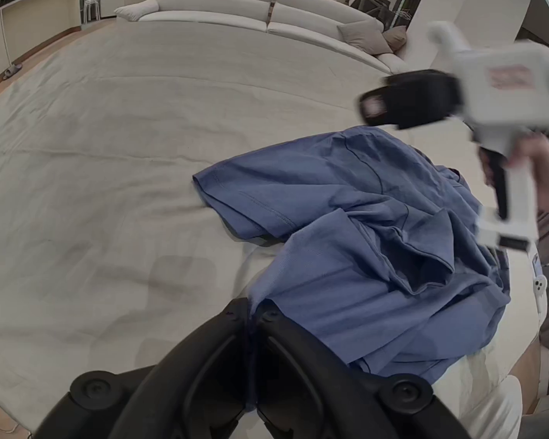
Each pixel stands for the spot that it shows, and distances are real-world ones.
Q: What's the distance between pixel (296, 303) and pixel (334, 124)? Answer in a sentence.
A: Pixel (296, 303) and pixel (334, 124) sit about 29.7 cm from each other.
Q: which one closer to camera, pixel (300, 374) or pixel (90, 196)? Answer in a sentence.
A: In the depth comparison of pixel (300, 374) and pixel (90, 196), the closer one is pixel (300, 374).
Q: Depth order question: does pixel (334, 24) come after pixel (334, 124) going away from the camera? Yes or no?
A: yes
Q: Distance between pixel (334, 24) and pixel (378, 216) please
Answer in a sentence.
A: The actual distance between pixel (334, 24) and pixel (378, 216) is close to 235.9 cm.
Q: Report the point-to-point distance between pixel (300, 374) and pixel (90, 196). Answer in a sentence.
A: Pixel (300, 374) and pixel (90, 196) sit about 22.4 cm from each other.
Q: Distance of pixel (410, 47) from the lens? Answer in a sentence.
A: Pixel (410, 47) lies at roughly 140.4 cm from the camera.
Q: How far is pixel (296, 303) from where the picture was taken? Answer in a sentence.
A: Seen from the camera, pixel (296, 303) lies at a depth of 14.9 cm.
